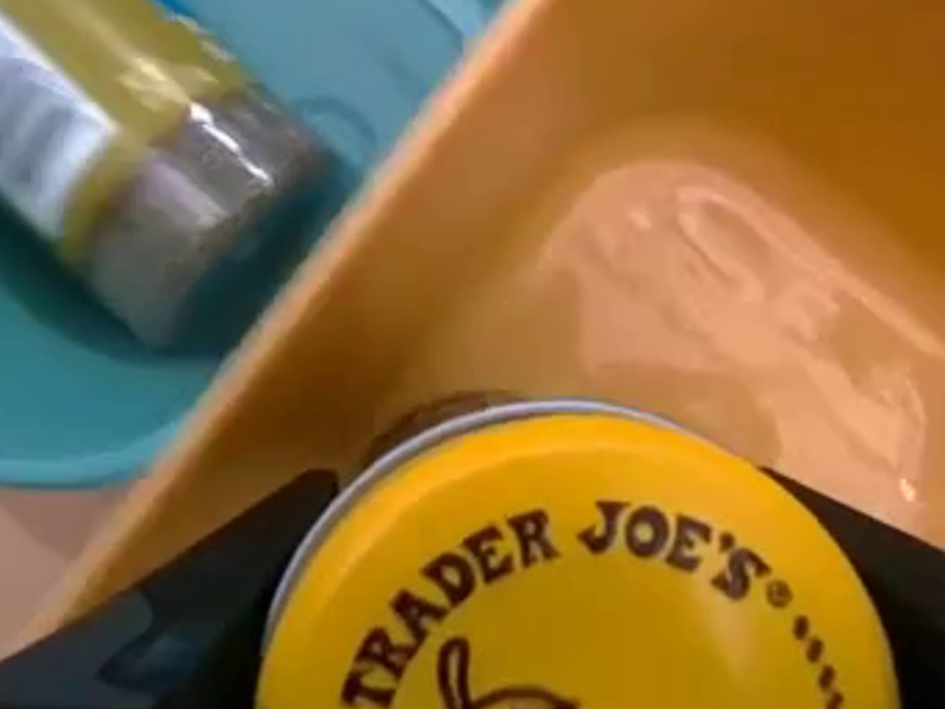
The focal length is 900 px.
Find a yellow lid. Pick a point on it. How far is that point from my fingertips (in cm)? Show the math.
Where the fingertips would meet: pixel (546, 514), depth ≈ 10.9 cm
Yellow lid: pixel (577, 663), depth ≈ 6.7 cm
Forward = object depth - fingertip depth = 6.7 - 10.9 = -4.2 cm
Right of the fingertips ≈ -0.2 cm
Down from the fingertips ≈ 0.4 cm
Distance = sqrt(forward^2 + right^2 + down^2) = sqrt((-4.2)^2 + (-0.2)^2 + 0.4^2) = 4.2 cm
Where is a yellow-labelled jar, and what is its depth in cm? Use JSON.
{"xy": [31, 84], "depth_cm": 13.3}
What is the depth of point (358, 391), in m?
0.140
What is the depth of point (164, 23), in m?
0.141
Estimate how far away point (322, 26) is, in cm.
16.8
